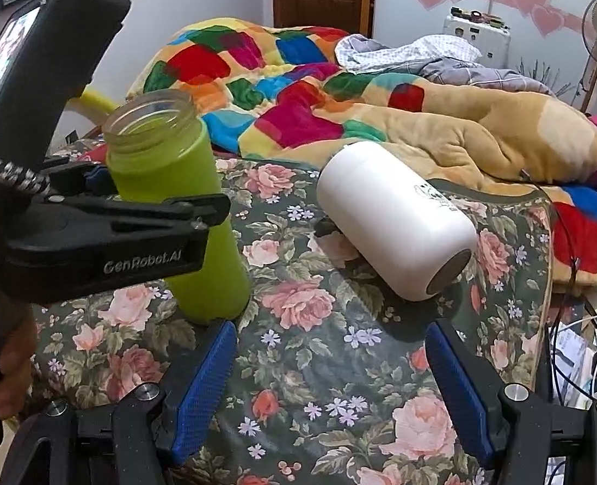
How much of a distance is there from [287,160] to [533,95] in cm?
50.2

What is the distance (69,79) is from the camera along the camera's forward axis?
68mm

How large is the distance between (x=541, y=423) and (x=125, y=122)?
0.215 meters

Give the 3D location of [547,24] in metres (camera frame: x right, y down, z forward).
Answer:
(1.420, -1.293, 1.247)

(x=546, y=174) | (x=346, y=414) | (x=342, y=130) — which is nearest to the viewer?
(x=346, y=414)

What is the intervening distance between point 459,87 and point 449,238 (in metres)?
0.567

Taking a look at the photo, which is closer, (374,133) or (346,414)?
(346,414)

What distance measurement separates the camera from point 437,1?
4.886 ft

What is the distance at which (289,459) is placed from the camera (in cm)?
19.8

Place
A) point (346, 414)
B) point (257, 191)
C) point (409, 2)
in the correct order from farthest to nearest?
1. point (409, 2)
2. point (257, 191)
3. point (346, 414)

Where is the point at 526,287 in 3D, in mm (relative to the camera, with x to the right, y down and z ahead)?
(265, 53, 327)

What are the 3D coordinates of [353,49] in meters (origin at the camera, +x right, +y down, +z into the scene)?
(0.162, -0.608, 0.924)

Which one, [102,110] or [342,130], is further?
[102,110]

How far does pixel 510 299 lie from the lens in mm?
316

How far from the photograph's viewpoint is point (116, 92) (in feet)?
4.604

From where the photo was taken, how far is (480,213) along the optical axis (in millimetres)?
352

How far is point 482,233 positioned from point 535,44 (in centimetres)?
195.4

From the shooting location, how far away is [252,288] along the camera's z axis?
29.5 cm

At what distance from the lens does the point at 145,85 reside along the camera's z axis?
2.641 ft

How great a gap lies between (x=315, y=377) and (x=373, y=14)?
84.71 inches

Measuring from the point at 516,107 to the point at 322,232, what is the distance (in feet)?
1.598

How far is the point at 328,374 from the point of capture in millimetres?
240

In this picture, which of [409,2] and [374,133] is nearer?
[374,133]
